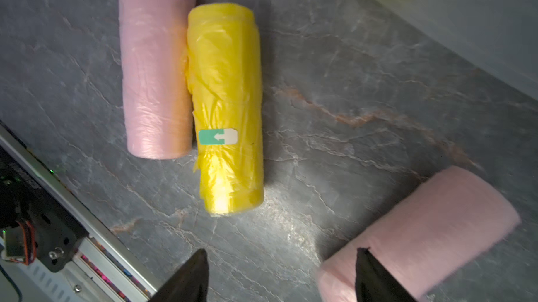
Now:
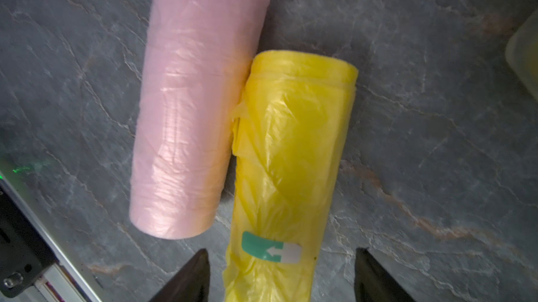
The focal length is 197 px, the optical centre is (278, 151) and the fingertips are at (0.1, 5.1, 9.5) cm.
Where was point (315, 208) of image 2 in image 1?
[241, 102]
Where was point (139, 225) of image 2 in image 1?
[134, 150]
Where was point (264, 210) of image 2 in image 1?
[207, 111]
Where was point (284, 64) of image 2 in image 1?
[201, 14]
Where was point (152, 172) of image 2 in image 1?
[135, 107]
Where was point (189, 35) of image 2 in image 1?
[141, 11]
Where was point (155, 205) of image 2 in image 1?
[140, 130]
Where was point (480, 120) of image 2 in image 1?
[356, 30]
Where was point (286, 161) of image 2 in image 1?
[214, 74]
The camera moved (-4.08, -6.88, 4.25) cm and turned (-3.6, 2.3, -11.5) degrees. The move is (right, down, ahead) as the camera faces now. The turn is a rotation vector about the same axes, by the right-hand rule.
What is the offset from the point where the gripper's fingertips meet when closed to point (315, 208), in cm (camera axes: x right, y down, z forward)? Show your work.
In image 1: (241, 102)
Lens distortion: small
With the camera's turn undone = (241, 102) rotated by (3.6, -2.3, 11.5) degrees = (244, 81)
Parallax in y = 81 - 208 = -127 px
Pixels from centre = 81 - 151 = -70 px
Depth = (focal length * move down - pixels from centre * move ahead) / parallax = (197 * (-6.88) - (-70) * 4.25) / (-127) = (-1355.36 - (-297.5)) / (-127) = -1057.86 / (-127) = 8.3 cm
Right of the camera = (x - centre x) * depth / focal length = (315 - 278) * 8.3 / 197 = 1.6 cm
Down from the camera = (y - centre y) * depth / focal length = (208 - 151) * 8.3 / 197 = 2.4 cm
Offset = (right, down, depth) - fingertips = (1.6, 2.4, 8.3) - (0.1, 5.1, 9.5) = (1.5, -2.7, -1.2) cm
Would the fingertips close on that exact spot? no
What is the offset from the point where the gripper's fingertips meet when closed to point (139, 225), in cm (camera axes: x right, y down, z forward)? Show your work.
In image 1: (134, 150)
Lens distortion: small
With the camera's turn undone = (134, 150) rotated by (3.6, -2.3, 11.5) degrees = (125, 107)
Parallax in y = 107 - 225 = -118 px
Pixels from centre = 107 - 151 = -44 px
Depth = (focal length * move down - pixels from centre * move ahead) / parallax = (197 * (-6.88) - (-44) * 4.25) / (-118) = (-1355.36 - (-187)) / (-118) = -1168.36 / (-118) = 9.9 cm
Right of the camera ≈ -7.0 cm
Down from the camera ≈ 3.5 cm
Offset = (right, down, depth) - fingertips = (-7.0, 3.5, 9.9) - (0.1, 5.1, 9.5) = (-7.1, -1.6, 0.4) cm
Would the fingertips close on that exact spot? no
